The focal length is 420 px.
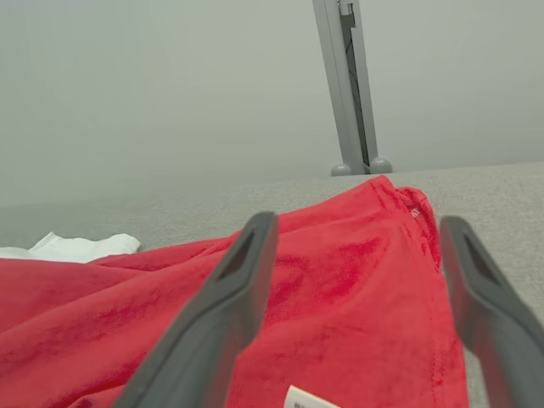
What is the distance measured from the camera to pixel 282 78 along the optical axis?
2.221 feet

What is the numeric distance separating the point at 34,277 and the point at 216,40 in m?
0.48

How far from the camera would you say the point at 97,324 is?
25.7 cm

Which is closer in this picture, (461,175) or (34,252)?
(461,175)

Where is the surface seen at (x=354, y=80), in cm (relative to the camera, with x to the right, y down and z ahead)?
(13.1, -20.0, 65.3)

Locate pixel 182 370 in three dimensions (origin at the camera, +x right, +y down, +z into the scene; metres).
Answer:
(-0.014, 0.026, 0.069)

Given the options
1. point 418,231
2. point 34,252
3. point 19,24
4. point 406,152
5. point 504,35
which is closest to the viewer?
point 418,231

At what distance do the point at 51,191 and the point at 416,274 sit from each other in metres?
0.93

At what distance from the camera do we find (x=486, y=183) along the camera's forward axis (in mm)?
340

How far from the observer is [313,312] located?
0.23 meters

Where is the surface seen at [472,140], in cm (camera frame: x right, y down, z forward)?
(32.7, -10.6, 63.0)

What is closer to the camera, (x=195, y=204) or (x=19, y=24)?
(x=195, y=204)

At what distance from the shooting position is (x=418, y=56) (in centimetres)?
59.4

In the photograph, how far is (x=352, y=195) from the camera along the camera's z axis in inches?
12.89

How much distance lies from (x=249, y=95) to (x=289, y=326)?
56.2 centimetres

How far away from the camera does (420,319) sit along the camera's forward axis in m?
0.20

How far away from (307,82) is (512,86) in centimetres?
32.0

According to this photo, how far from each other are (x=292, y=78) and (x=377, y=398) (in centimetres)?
57.1

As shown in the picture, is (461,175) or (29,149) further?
(29,149)

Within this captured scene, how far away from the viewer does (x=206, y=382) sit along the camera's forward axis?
71 mm

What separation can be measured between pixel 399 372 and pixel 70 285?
228 mm

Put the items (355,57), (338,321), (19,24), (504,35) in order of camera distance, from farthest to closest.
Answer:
(19,24), (355,57), (504,35), (338,321)

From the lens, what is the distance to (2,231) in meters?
0.51
